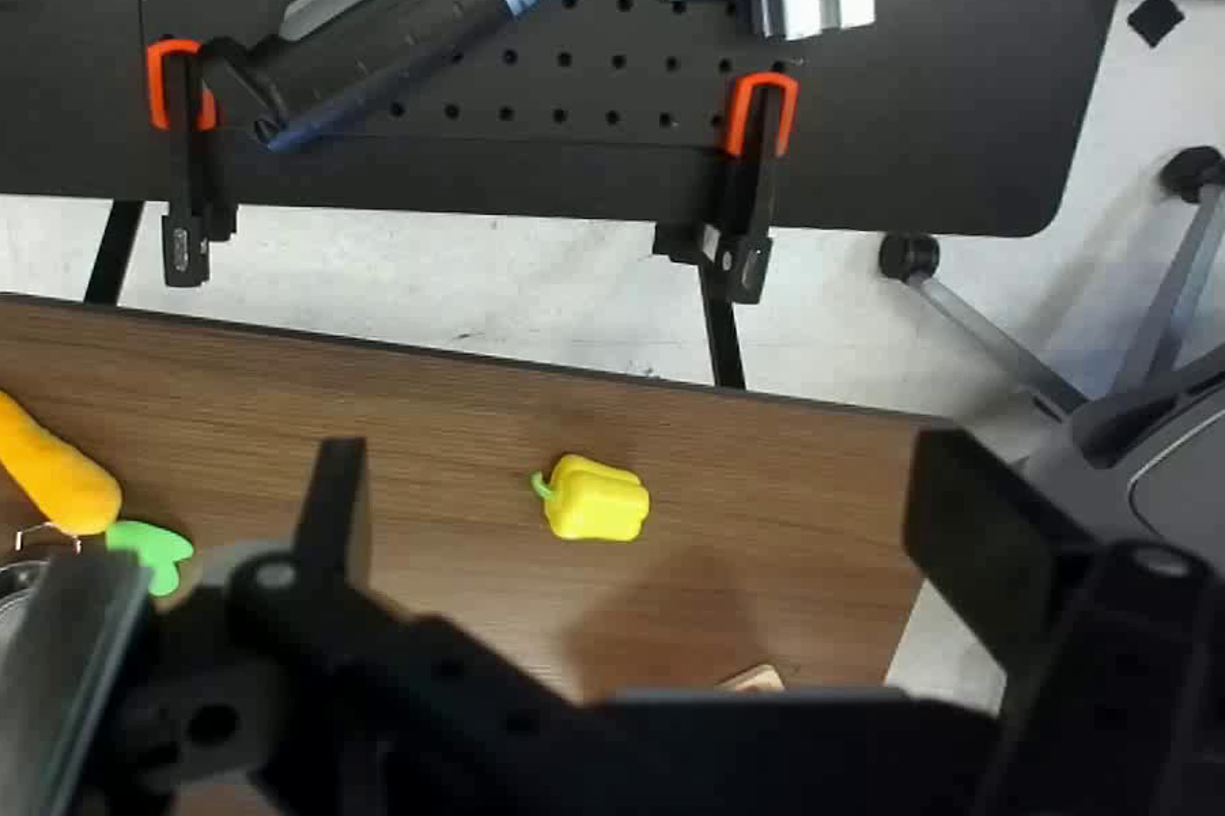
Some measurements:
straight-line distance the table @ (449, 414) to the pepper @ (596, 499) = 10.3cm
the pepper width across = 4.9cm
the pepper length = 6.8cm
